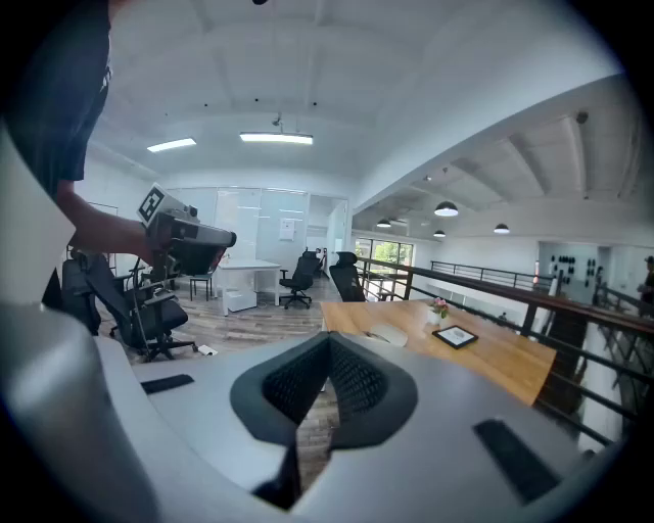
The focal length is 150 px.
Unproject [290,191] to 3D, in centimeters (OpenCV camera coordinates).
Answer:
(-89.0, -151.7, 324.9)

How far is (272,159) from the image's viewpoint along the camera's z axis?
3066 mm

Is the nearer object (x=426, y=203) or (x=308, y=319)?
(x=308, y=319)

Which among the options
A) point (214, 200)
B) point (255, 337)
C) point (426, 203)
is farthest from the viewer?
point (426, 203)

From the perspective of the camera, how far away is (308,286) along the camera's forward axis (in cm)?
283.6

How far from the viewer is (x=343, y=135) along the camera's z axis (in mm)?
2713

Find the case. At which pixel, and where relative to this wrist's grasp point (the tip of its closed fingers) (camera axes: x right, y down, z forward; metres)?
[387, 333], offset (0.255, 0.270, 0.504)

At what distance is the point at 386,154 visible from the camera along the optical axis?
6.989ft

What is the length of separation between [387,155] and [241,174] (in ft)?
10.049

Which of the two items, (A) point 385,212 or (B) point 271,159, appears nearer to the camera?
(B) point 271,159

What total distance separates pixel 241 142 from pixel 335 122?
7.289 ft

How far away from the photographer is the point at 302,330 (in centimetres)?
195.5

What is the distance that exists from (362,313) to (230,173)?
394.7 cm

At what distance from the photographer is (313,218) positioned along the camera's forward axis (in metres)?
3.773

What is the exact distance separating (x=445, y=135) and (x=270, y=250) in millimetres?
3438

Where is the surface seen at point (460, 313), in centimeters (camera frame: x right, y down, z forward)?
(89.6, 37.3, 85.2)

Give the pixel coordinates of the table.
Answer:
[501,359]

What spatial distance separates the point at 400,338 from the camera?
55.5 cm

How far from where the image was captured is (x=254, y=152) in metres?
2.955
